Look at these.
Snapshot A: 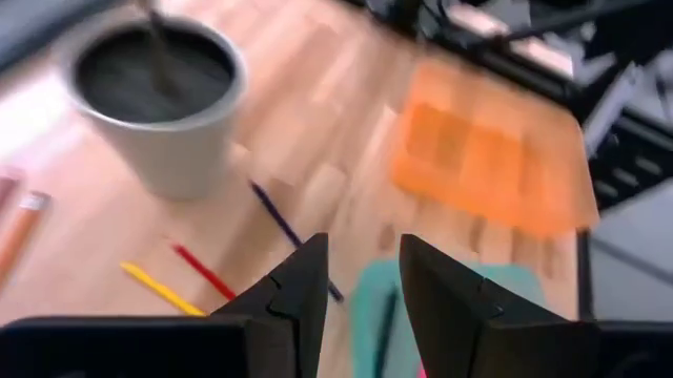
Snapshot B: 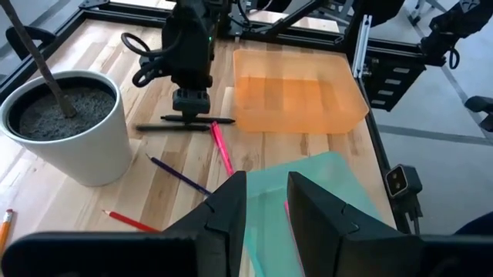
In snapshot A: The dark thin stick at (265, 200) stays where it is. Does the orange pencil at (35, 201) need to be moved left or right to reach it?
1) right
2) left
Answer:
1)
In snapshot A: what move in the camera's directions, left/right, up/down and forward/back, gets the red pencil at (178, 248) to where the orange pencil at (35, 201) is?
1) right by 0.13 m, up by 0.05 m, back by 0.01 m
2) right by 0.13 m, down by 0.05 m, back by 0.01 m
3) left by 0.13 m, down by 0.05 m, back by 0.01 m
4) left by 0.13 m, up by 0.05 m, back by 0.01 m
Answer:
4)
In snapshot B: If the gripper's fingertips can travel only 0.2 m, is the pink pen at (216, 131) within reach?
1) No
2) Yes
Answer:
1)
